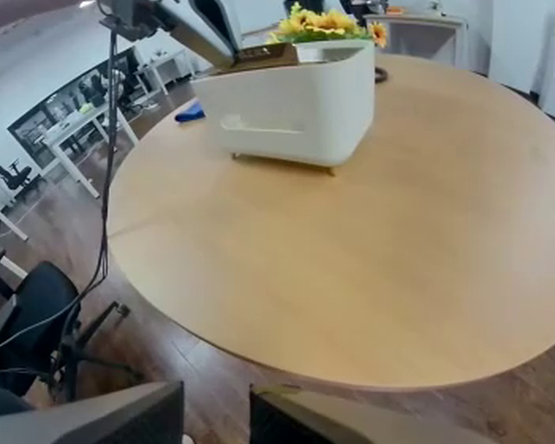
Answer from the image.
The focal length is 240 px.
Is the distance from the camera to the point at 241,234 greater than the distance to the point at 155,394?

yes

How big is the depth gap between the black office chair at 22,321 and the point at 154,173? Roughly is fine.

by 101 millimetres

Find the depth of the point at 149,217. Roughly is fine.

I'd say 294 millimetres.

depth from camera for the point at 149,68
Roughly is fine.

It's roughly 3941 millimetres from the lens.

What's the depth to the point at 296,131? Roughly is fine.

That's 250 millimetres.

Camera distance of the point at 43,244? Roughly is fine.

Looks like 1644 millimetres.

